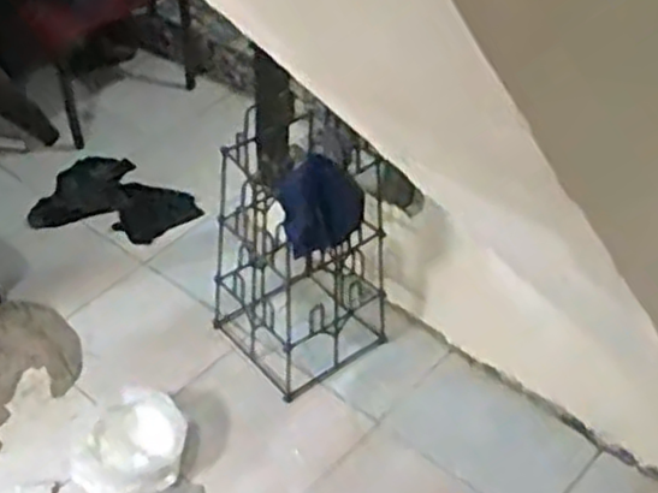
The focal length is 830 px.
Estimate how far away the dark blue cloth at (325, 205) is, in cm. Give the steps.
Endpoints: (310, 152), (309, 255)
Real span ≈ 21.1 cm
Span in the image = √((310 − 309)² + (255 − 152)²) = 103 px
Distance = focal length × real span / span in the image = 830 × 21.1 / 103 = 170.0 cm
